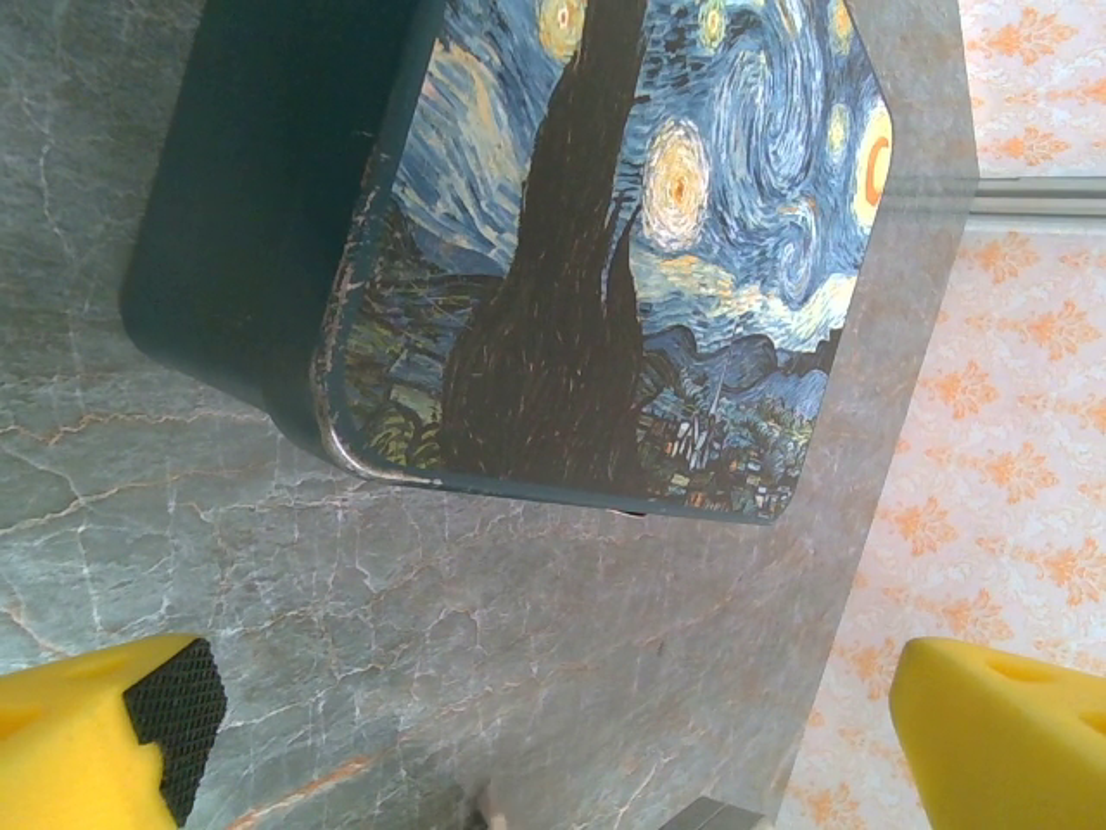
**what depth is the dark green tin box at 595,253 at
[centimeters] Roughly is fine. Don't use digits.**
Eleven centimetres

